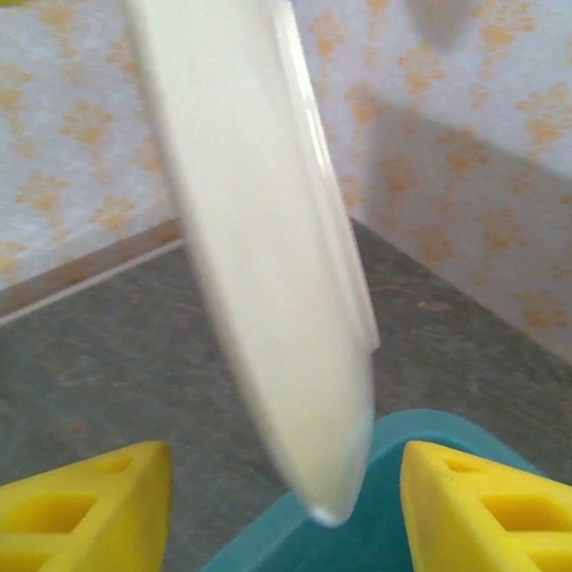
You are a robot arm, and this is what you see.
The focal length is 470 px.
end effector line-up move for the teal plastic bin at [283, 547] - 0.002 m left; 0.119 m down.
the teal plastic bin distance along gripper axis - 0.066 m.
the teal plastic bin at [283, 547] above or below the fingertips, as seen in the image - Below.
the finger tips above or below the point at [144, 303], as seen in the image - Below.
